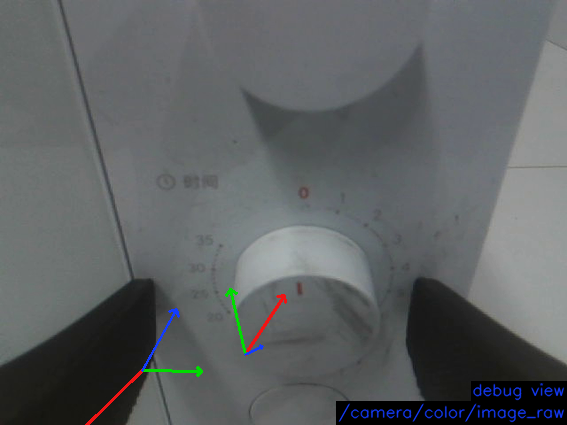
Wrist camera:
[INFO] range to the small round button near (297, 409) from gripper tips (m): 0.053
